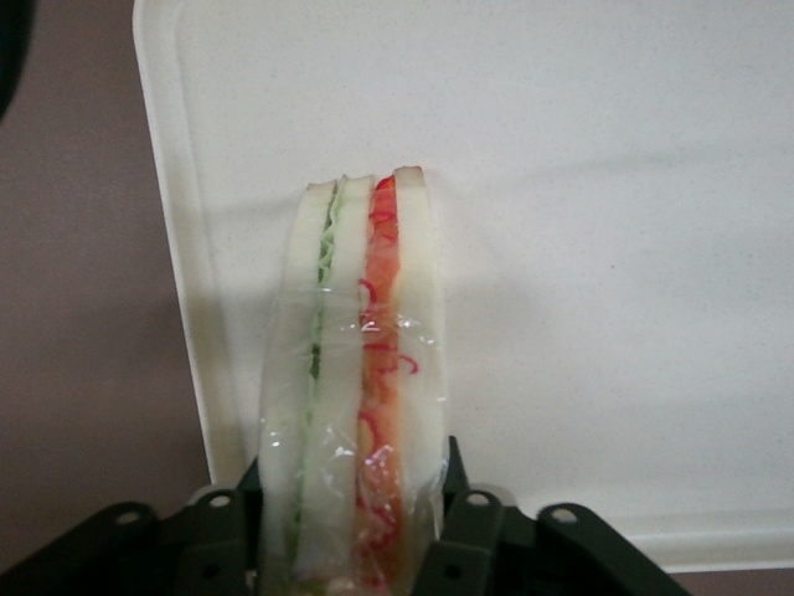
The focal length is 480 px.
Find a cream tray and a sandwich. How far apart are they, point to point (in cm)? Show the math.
Cream tray: at (597, 186), depth ≈ 19.0 cm
Sandwich: at (360, 373), depth ≈ 13.3 cm
Offset in the image plane ≈ 11.1 cm
Depth offset = 19.0 − 13.3 = 5.7 cm
Total distance = √(offset in the image plane² + depth offset²) = √(11.1² + 5.7²) = 12.5 cm
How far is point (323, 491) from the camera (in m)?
0.12
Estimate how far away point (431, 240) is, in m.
0.16
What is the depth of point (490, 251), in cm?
19.6
